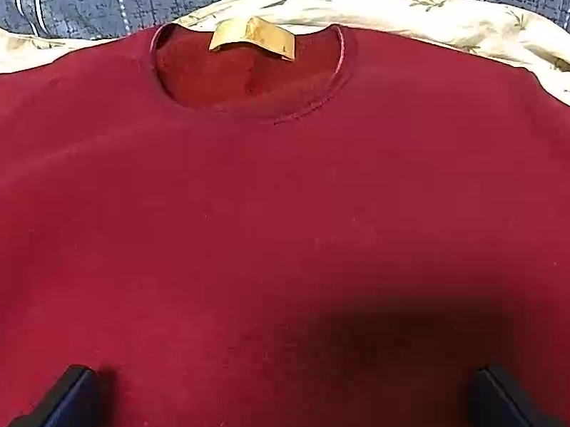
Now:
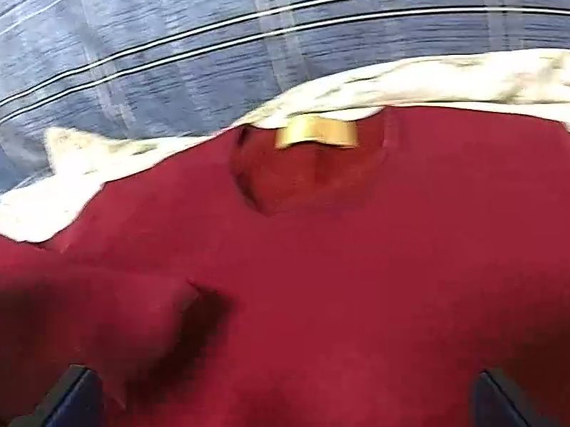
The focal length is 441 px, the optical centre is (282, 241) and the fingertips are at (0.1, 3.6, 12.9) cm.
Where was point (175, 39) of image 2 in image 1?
out of view
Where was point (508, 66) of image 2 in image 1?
[473, 13]
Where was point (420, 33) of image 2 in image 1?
out of view
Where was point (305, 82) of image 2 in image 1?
out of view
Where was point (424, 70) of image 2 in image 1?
[384, 0]
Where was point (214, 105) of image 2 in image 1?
[138, 6]
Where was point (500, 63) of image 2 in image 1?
[465, 9]
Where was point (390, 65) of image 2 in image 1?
out of view
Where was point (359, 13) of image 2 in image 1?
out of view
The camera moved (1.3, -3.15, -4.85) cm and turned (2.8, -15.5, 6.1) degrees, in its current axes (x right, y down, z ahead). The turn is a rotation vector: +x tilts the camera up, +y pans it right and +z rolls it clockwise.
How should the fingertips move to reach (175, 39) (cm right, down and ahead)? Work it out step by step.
Match in image 1: out of view, so can't triangulate
Depth by eye ≈ 29.7 cm
Right of the camera ≈ -8.0 cm
Down from the camera ≈ -15.1 cm
Offset = (right, down, depth) - fingertips = (-8.0, -15.1, 29.7) - (0.1, 3.6, 12.9) = (-8.1, -18.7, 16.8) cm
Between the fingers? no
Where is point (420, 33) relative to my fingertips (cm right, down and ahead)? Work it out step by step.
Match in image 1: out of view, so can't triangulate
Depth by eye ≈ 26.0 cm
Right of the camera ≈ 9.2 cm
Down from the camera ≈ -13.9 cm
Offset = (right, down, depth) - fingertips = (9.2, -13.9, 26.0) - (0.1, 3.6, 12.9) = (9.1, -17.5, 13.1) cm
Between the fingers? no
